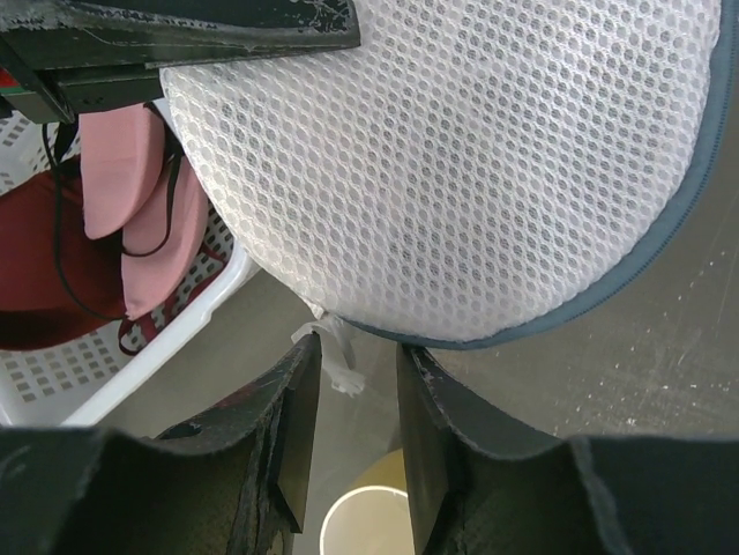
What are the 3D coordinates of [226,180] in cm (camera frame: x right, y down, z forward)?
(-3.8, -2.6, 11.9)

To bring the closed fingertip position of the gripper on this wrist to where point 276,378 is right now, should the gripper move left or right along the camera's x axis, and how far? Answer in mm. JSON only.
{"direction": "left", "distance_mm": 17}

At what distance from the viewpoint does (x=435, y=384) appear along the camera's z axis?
0.10m

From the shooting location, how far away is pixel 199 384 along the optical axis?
1.348ft

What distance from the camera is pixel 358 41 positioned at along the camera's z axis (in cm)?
12.1

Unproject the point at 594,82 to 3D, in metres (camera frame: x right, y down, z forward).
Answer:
(0.063, -0.056, 0.125)

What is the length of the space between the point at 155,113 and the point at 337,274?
255 mm

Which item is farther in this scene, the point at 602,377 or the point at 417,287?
the point at 602,377

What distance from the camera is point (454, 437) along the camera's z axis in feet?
0.23

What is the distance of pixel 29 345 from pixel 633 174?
1.373ft

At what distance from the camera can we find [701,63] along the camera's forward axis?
4.83 inches

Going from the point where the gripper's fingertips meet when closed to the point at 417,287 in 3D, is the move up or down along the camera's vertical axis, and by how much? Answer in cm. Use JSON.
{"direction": "up", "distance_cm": 1.8}

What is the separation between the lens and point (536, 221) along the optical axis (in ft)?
0.42

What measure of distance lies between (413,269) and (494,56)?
6.4 cm

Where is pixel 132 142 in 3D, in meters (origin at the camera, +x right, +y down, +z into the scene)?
(-0.172, -0.101, 0.326)

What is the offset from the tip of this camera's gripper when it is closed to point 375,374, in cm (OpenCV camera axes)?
(0.9, 5.3, 20.8)

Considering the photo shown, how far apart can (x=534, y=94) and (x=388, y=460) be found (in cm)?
24.7

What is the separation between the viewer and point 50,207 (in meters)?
0.37

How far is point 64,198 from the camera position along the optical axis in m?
0.39

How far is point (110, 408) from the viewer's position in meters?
0.31

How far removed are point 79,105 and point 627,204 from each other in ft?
0.50

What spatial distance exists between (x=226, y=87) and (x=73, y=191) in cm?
35.6

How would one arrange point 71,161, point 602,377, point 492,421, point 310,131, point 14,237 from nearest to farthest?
point 492,421 → point 310,131 → point 602,377 → point 14,237 → point 71,161

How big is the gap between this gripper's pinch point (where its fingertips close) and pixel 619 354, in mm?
232

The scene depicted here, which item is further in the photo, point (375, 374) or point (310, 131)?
point (375, 374)

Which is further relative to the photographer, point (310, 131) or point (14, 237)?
point (14, 237)

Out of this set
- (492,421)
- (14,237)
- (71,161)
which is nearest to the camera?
(492,421)
